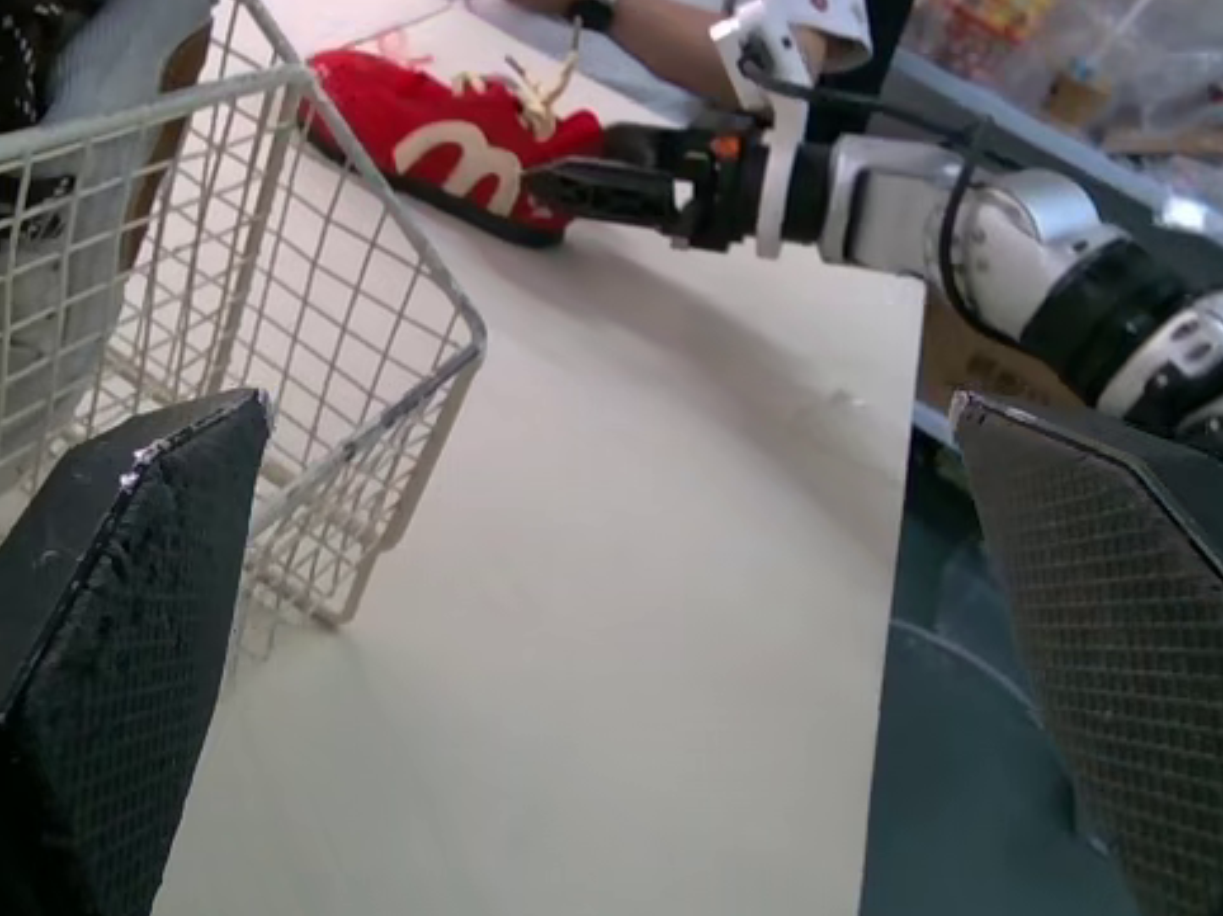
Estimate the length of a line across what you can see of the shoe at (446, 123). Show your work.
Physical span ≈ 6.3 cm
Edge pixels: (416, 197), (466, 77)
Span in the image = √((466 − 416)² + (197 − 77)²) = 130 px
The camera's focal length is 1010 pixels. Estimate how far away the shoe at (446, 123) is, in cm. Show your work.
Depth = focal length × physical span ÷ span in the image = 1010 × 6.3 ÷ 130 = 48.9 cm
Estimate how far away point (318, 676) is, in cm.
27.8
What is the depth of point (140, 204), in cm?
20.9
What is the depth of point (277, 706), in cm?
26.6
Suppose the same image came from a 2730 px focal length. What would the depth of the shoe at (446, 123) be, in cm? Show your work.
Depth = focal length × physical span ÷ span in the image = 2730 × 6.3 ÷ 130 = 132.3 cm
